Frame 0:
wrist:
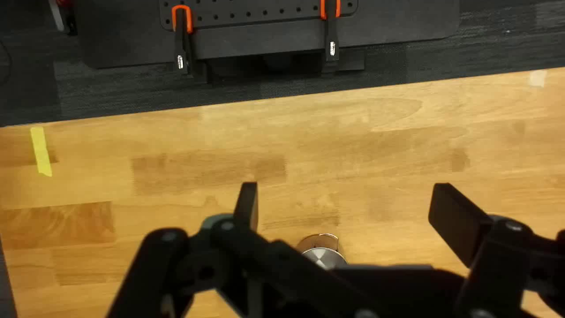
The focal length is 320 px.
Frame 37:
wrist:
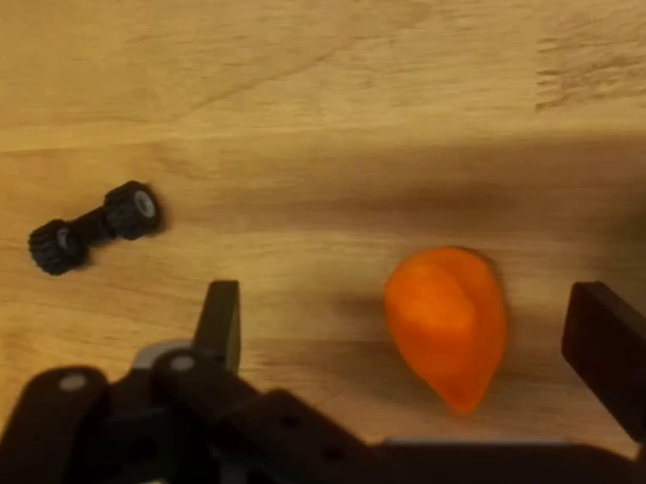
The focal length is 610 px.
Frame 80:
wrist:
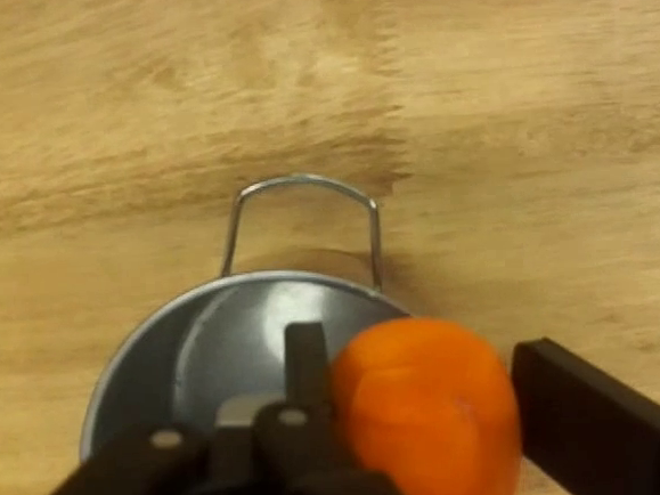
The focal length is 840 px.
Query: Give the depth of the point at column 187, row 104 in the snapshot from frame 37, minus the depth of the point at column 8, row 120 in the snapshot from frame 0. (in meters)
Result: -1.244 m
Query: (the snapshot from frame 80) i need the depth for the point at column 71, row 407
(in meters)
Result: 0.259 m
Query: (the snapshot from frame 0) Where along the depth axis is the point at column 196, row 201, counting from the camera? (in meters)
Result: 0.567 m
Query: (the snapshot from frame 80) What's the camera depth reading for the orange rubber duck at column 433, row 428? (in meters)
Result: 0.142 m
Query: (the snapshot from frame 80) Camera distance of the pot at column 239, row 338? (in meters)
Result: 0.225 m
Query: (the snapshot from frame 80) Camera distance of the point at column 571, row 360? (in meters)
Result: 0.151 m
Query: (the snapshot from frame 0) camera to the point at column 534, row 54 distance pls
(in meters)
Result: 1.279 m
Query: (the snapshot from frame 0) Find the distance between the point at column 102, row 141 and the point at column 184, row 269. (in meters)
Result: 0.552 m
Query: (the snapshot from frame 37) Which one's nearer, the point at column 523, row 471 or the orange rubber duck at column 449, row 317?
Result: The point at column 523, row 471
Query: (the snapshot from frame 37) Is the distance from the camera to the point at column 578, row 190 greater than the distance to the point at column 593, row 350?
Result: Yep
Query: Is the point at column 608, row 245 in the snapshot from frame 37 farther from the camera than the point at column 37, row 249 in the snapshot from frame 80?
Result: Nope
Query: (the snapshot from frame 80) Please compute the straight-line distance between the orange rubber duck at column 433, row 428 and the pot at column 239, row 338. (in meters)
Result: 0.093 m
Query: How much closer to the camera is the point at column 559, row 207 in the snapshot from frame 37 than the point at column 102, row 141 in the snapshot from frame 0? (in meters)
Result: 0.370 m
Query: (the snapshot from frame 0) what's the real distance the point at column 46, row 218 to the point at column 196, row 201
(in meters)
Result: 0.291 m
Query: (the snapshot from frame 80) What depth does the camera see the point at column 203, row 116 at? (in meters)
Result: 0.245 m
